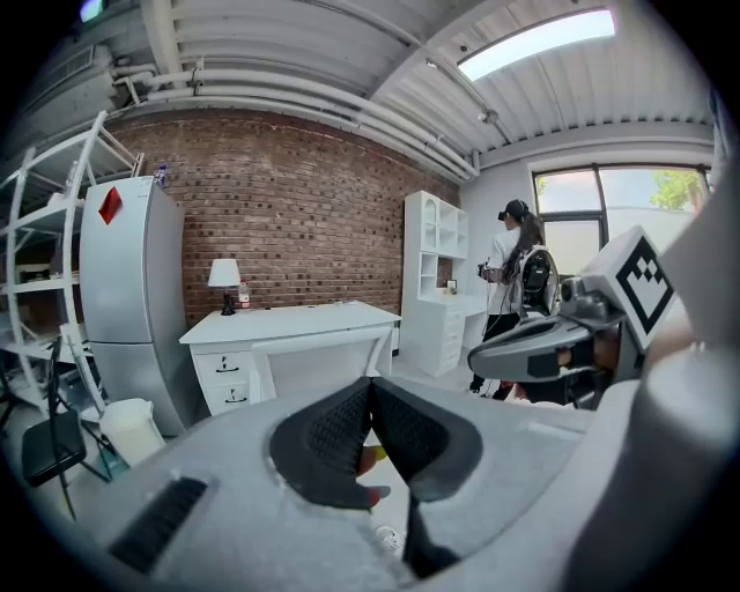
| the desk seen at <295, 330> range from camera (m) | 0.84 |
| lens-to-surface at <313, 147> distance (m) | 1.34 |
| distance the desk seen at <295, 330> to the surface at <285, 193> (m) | 1.17 |
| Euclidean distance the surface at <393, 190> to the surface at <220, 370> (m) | 2.19 |
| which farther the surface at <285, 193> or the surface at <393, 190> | surface at <393, 190> |
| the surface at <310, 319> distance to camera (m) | 1.03 |
